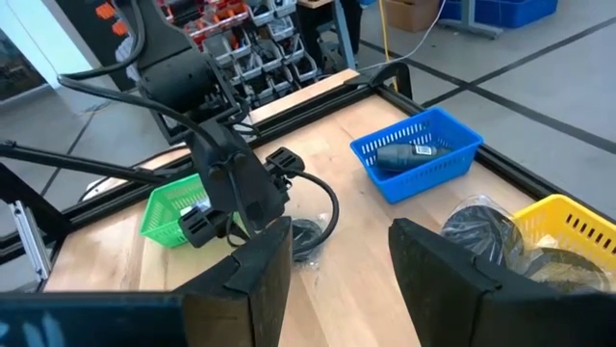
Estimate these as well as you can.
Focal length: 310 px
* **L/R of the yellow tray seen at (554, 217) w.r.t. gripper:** right
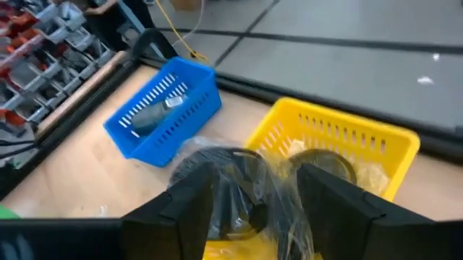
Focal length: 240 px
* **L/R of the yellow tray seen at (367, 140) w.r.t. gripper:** right
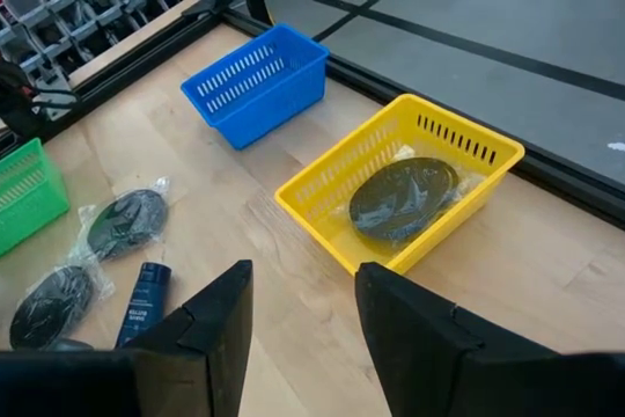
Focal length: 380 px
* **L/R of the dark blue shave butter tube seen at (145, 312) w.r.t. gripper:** left
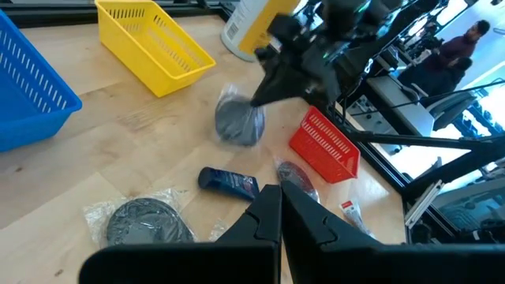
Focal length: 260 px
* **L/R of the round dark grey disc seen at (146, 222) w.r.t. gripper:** left
